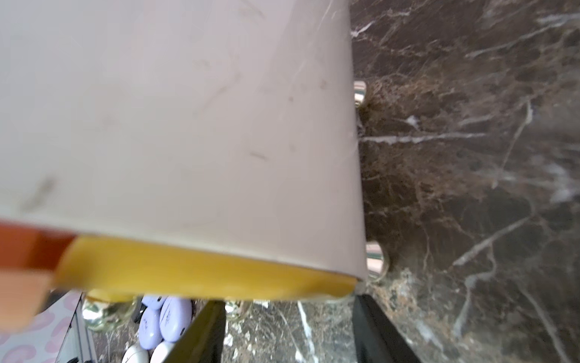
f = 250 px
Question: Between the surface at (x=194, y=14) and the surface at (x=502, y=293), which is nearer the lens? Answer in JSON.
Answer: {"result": "surface at (x=194, y=14)"}

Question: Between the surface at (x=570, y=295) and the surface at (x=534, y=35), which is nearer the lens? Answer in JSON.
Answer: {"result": "surface at (x=570, y=295)"}

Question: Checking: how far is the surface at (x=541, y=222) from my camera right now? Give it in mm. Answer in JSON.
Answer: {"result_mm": 135}

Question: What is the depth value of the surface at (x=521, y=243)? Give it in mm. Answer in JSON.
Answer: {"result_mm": 138}

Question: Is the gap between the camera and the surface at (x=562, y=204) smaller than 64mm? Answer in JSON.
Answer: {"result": false}

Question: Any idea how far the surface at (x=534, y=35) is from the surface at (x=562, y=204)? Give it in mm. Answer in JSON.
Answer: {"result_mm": 99}

